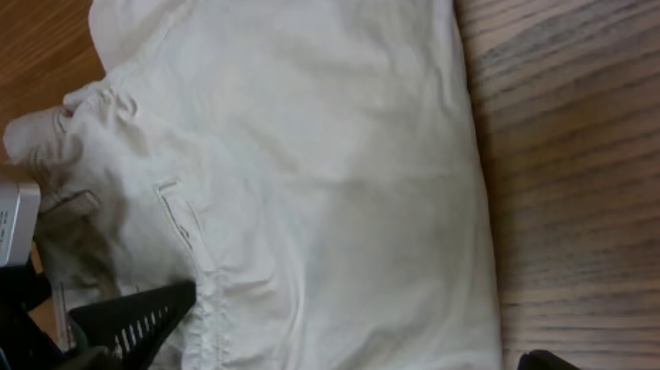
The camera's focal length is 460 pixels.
Question: Give the depth of the spot at pixel (542, 306) relative to the camera. Use millimetres. Just the number.
Answer: 224

Question: In this picture, how far from the camera is the spot at pixel (152, 228)? Use millimetres. Just the number.
Answer: 273

Question: Find the distance between the spot at pixel (474, 357) and the camera. Use millimetres. Just the number.
Answer: 213

Question: Tell me if the spot at pixel (152, 306) is beyond 100 millimetres from the camera. Return a boolean.
Answer: True

Question: More than 200 millimetres between the camera and the spot at pixel (212, 318)? Return a boolean.
Answer: True

Question: So how far away from us is the spot at pixel (178, 172) in this picture? Use millimetres. Just the number.
Answer: 256

